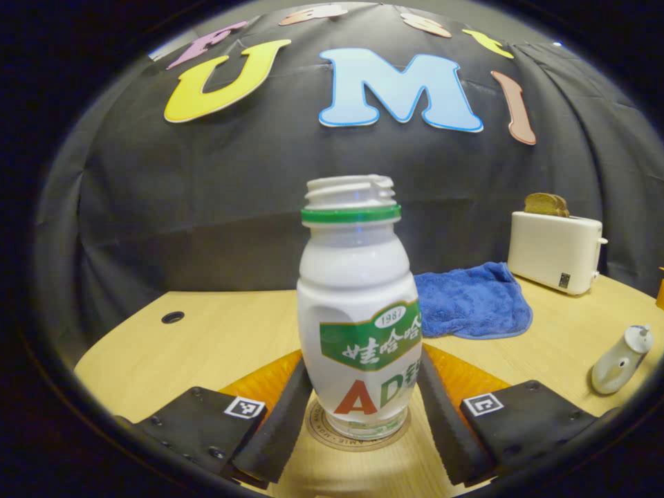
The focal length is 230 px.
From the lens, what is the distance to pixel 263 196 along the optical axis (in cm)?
42.7

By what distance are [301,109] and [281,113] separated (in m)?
0.043

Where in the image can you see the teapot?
[618,353]

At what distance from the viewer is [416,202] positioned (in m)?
0.429

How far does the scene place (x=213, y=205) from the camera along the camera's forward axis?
1.410 ft

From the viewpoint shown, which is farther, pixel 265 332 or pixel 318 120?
pixel 318 120

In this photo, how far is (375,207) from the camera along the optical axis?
77mm

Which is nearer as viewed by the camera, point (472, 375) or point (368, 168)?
point (472, 375)

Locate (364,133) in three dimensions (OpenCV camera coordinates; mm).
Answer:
(58, -267, 392)

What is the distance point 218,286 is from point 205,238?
135 mm

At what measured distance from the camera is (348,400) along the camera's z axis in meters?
0.087

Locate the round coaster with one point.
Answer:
(320, 432)

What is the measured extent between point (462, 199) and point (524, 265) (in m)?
0.236

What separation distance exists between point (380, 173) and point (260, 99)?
338 mm

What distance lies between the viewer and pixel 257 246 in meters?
0.455

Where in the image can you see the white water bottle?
[358,304]

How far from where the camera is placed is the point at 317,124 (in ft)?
1.273

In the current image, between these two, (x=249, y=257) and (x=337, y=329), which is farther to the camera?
(x=249, y=257)

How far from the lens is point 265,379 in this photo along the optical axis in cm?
9.2

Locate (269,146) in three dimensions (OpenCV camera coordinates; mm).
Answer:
(-135, -239, 400)
